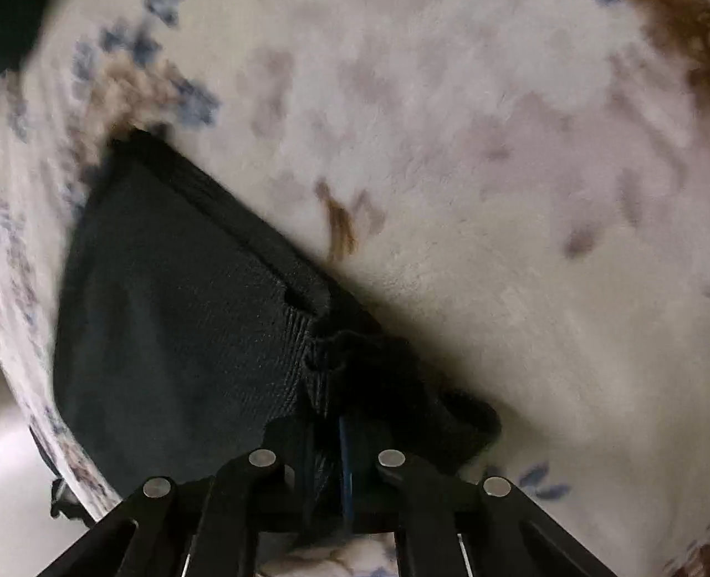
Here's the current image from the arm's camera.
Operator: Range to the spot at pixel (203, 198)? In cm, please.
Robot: The spot at pixel (203, 198) sits about 13.8 cm away.
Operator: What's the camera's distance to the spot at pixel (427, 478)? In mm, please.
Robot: That's 70 mm.
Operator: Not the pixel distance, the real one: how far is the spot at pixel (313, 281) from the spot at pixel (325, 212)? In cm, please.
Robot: Somewhere around 2.6 cm.
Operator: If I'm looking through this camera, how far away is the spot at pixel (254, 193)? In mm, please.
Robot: Close to 131 mm.
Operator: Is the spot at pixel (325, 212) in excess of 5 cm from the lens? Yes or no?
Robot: Yes.
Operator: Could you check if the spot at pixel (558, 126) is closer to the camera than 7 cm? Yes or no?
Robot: No.
